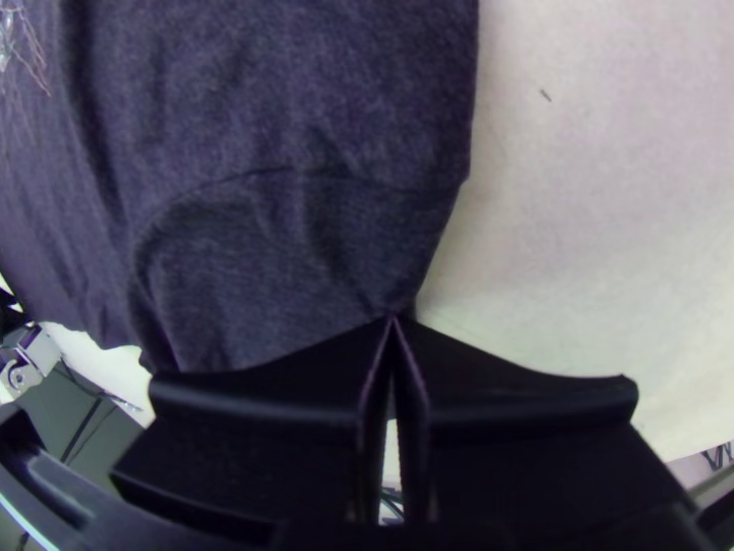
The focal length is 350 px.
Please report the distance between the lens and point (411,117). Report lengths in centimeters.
7.4 cm
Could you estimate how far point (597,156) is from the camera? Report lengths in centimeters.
7.3 cm
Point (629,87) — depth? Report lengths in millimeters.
59 mm
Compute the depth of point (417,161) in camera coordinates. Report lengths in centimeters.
8.1 cm
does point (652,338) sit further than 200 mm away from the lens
No
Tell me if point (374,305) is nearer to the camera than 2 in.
No
